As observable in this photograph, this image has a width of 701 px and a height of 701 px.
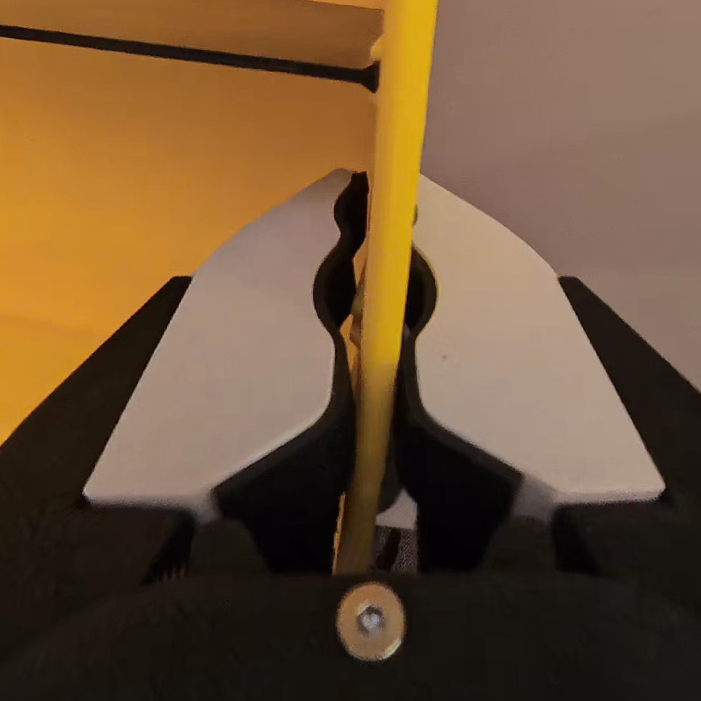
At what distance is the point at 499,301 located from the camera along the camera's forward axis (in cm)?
9.1

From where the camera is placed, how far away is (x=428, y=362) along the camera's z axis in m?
0.083

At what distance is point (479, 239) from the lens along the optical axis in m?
0.103

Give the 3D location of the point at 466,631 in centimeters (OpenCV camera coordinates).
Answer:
(1.0, 2.3, 5.6)

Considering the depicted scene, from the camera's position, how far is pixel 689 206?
292 mm

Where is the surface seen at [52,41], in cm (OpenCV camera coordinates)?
(-6.1, -6.3, 11.2)

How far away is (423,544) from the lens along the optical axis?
38.8 centimetres

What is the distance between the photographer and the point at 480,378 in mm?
80

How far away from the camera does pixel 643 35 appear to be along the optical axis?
259mm

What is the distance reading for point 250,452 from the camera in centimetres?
7.4

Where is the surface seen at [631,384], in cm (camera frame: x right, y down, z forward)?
(3.8, 0.4, 7.9)

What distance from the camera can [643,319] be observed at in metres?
0.329
